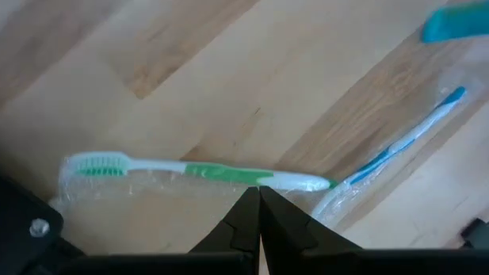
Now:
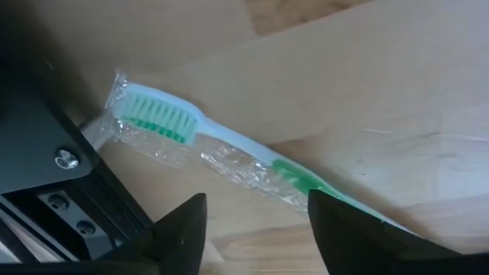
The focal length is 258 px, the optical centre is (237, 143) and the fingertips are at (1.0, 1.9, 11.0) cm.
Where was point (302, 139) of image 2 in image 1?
[196, 146]
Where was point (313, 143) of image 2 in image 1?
[204, 145]
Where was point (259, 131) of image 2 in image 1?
[168, 152]
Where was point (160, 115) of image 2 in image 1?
[100, 166]
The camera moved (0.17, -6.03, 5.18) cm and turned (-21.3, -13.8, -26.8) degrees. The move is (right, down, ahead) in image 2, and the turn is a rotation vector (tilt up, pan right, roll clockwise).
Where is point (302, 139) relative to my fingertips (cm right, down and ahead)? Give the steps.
Same point in image 1: (196, 146)
Lens distortion: small
Without the rotation = (196, 146) rotated by (21.3, 13.8, 26.8) degrees = (283, 44)
Disparity in y = 44 - 139 = -95 px
Pixels from centre = 44 - 143 = -99 px
Depth = (focal length * move down - pixels from centre * move ahead) / disparity = (258 * (-6.03) - (-99) * 5.18) / (-95) = (-1555.74 - (-512.82)) / (-95) = -1042.92 / (-95) = 11.0 cm
Right of the camera = (x - centre x) * depth / focal length = (302 - 237) * 11.0 / 258 = 2.8 cm
Down from the camera = (y - centre y) * depth / focal length = (139 - 143) * 11.0 / 258 = -0.2 cm
Offset = (right, down, depth) - fingertips = (2.8, -0.2, 11.0) - (1.0, 1.9, 11.0) = (1.8, -2.1, 0.0) cm
Between the fingers? no
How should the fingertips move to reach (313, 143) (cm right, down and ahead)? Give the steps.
Same point in image 1: (204, 145)
Lens distortion: small
Without the rotation = (204, 145) rotated by (21.3, 13.8, 26.8) degrees = (291, 46)
Disparity in y = 46 - 143 = -97 px
Pixels from centre = 46 - 143 = -97 px
Depth = (focal length * move down - pixels from centre * move ahead) / disparity = (258 * (-6.03) - (-97) * 5.18) / (-97) = (-1555.74 - (-502.46)) / (-97) = -1053.28 / (-97) = 10.9 cm
Right of the camera = (x - centre x) * depth / focal length = (313 - 237) * 10.9 / 258 = 3.2 cm
Down from the camera = (y - centre y) * depth / focal length = (143 - 143) * 10.9 / 258 = 0.0 cm
Offset = (right, down, depth) - fingertips = (3.2, 0.0, 10.9) - (1.0, 1.9, 11.0) = (2.2, -1.9, -0.1) cm
Between the fingers? maybe
